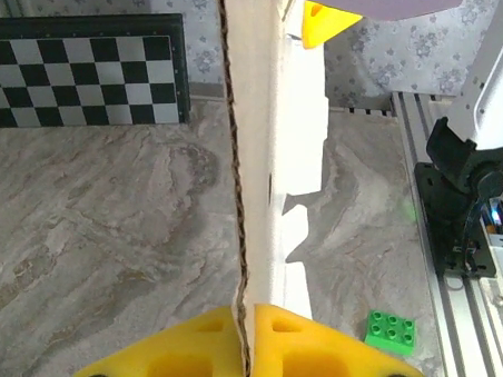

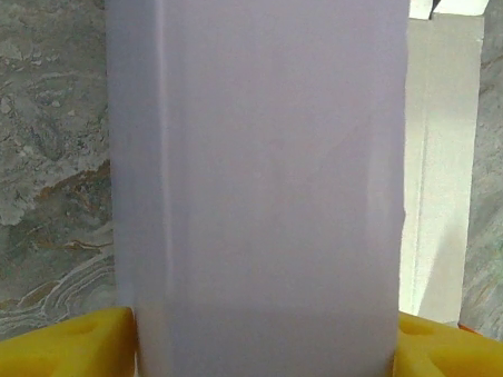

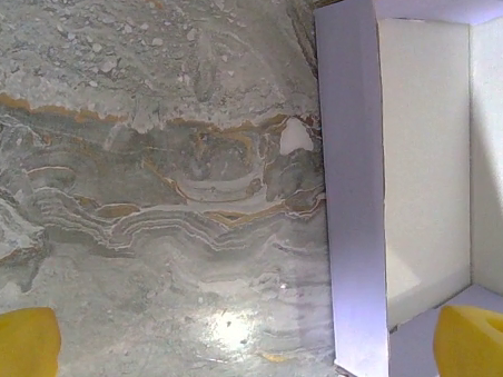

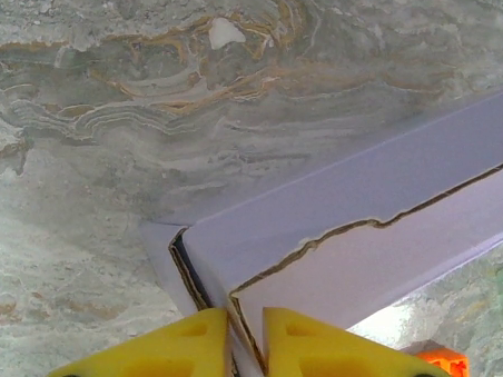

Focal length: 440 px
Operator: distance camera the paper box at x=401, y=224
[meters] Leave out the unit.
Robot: 0.112
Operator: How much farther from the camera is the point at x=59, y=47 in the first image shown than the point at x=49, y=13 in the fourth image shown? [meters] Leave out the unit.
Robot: 0.423
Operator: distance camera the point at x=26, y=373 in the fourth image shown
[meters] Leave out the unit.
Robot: 0.219
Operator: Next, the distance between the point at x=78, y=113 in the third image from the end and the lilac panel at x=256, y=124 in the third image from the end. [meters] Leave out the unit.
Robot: 0.140
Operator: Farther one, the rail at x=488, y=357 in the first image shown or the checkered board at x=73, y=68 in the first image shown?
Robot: checkered board
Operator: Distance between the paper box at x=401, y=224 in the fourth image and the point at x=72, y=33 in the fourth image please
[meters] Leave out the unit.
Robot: 0.196
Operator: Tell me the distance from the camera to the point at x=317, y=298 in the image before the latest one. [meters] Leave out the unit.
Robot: 0.240
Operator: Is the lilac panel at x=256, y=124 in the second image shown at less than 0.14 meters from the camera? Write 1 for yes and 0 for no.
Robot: 1
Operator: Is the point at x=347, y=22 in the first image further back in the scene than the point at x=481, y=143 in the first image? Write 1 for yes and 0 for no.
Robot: 0
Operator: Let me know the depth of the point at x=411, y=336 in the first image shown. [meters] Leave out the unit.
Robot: 0.459
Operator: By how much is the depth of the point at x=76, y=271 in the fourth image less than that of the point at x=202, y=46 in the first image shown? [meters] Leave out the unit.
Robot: 0.602
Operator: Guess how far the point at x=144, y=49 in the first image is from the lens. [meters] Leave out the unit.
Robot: 0.653
